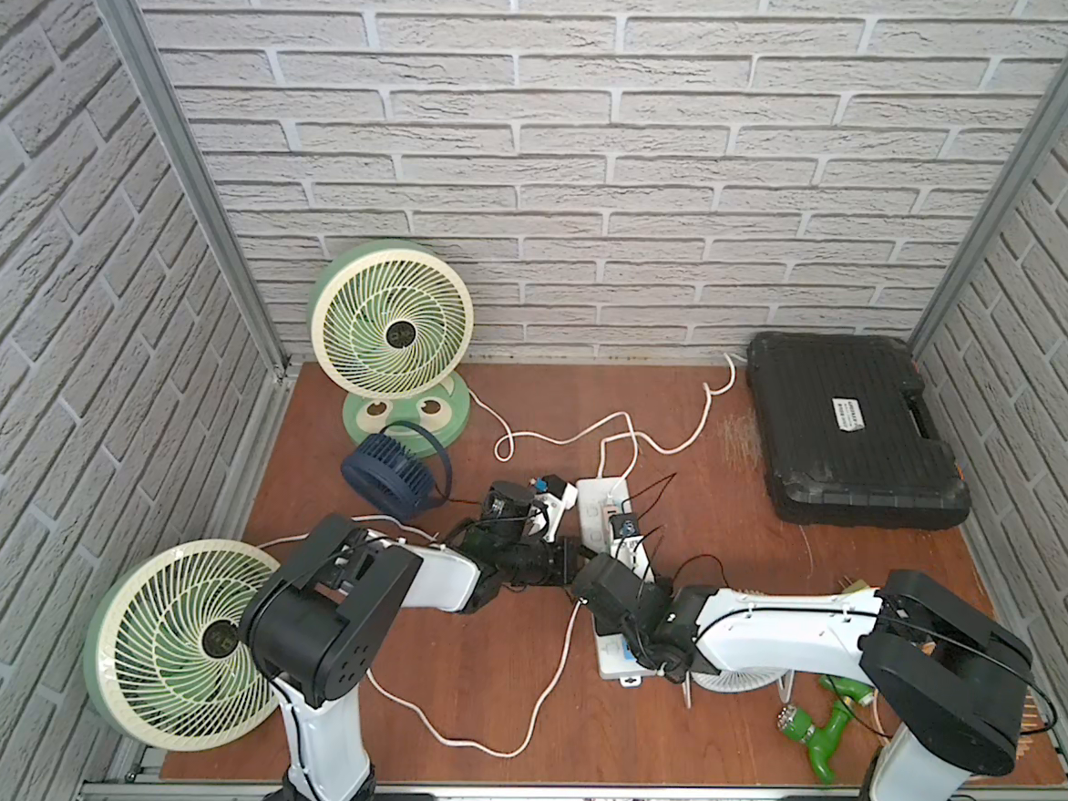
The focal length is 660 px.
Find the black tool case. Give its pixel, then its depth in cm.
(850, 436), 104.3 cm
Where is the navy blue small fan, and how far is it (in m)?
(387, 477), 0.923 m
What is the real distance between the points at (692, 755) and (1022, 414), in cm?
68.3
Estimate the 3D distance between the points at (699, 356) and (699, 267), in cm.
20.2
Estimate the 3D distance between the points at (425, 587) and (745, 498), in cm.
59.9
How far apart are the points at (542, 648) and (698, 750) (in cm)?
23.2
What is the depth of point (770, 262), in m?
1.101
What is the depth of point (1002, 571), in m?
1.008
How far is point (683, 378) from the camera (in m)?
1.217
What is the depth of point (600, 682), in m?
0.859
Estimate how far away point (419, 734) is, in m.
0.823
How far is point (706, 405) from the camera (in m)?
1.117
